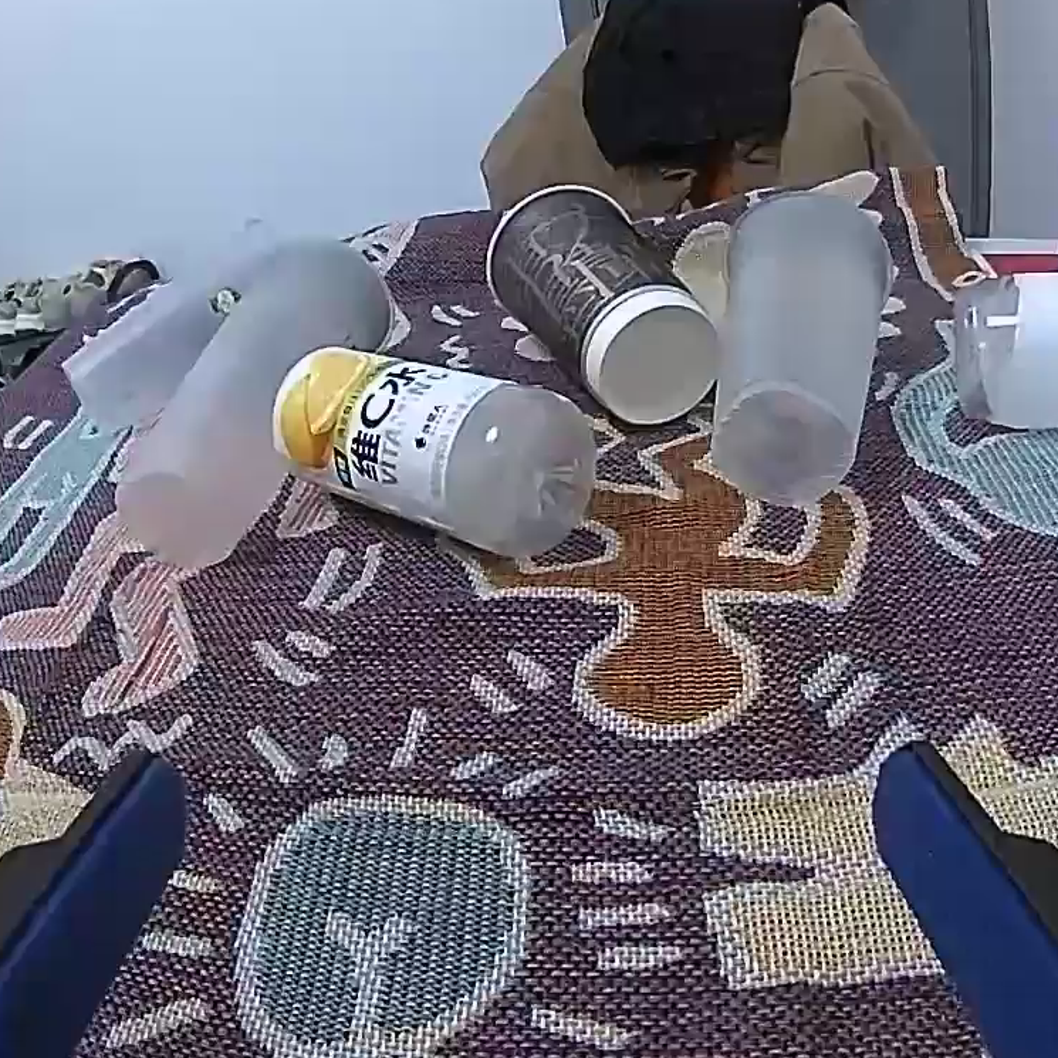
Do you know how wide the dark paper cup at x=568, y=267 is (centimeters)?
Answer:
6.8 cm
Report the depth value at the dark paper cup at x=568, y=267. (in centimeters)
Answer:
40.2 cm
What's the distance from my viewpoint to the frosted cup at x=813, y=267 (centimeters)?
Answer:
36.4 cm
